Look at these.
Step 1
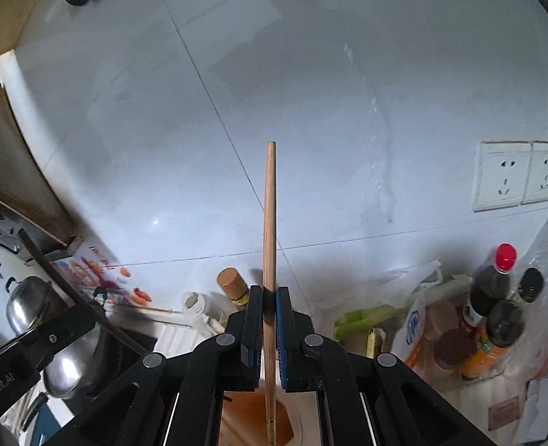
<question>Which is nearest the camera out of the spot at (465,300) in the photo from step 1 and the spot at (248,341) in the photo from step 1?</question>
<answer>the spot at (248,341) in the photo from step 1</answer>
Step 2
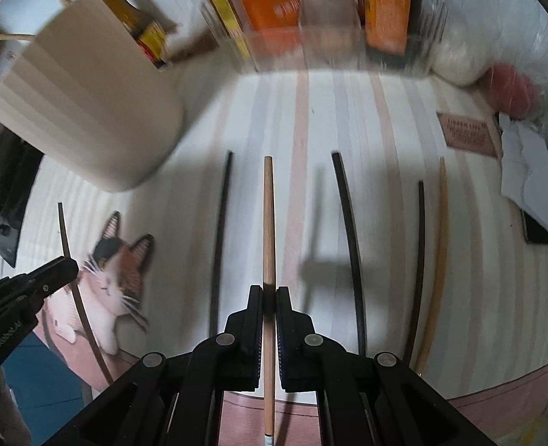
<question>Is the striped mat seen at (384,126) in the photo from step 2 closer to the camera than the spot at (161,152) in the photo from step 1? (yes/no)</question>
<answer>yes</answer>
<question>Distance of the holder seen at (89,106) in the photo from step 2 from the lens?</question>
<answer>122 mm</answer>
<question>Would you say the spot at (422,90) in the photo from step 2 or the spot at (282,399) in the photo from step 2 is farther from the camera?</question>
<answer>the spot at (422,90) in the photo from step 2</answer>
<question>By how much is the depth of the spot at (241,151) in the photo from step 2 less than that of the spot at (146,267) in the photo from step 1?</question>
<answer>205 mm</answer>
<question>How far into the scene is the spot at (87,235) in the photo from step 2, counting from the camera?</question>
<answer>246 mm</answer>
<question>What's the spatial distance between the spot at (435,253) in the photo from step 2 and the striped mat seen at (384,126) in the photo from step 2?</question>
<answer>122 mm</answer>
